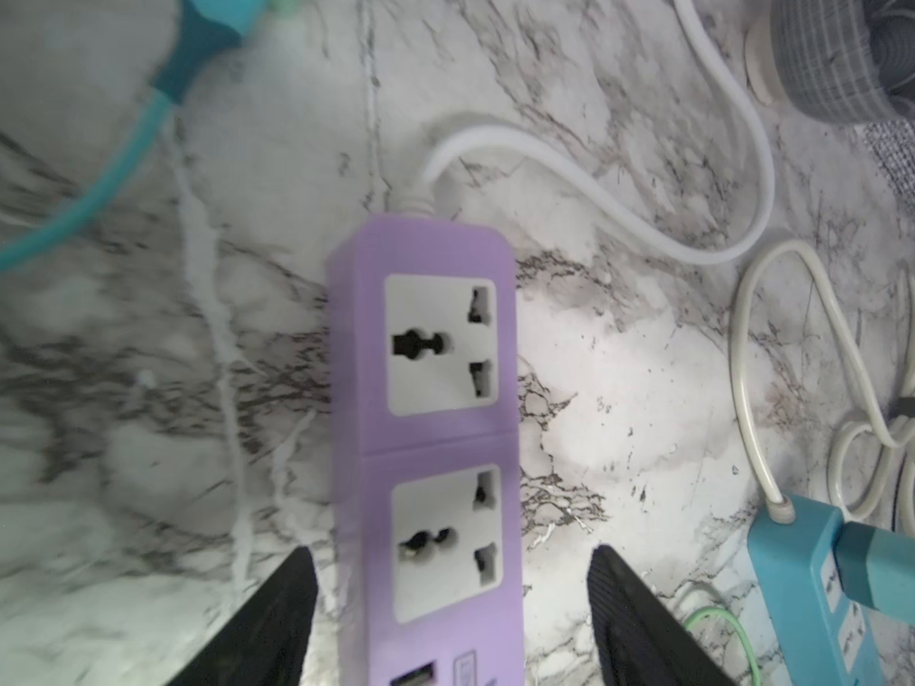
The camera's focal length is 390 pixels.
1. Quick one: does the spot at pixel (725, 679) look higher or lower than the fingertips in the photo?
lower
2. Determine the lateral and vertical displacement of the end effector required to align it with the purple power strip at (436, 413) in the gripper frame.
left by 0.1 in, then up by 1.2 in
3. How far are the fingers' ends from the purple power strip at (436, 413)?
1.4 in
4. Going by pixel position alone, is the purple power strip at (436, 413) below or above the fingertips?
above
